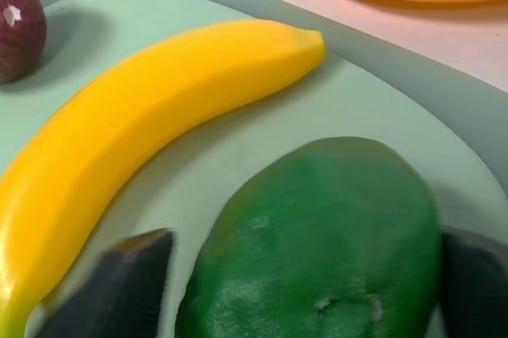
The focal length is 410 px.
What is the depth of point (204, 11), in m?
0.21
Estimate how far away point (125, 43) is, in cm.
20.9
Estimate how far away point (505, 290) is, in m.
0.07
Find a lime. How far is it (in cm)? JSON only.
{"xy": [321, 295], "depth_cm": 7.4}
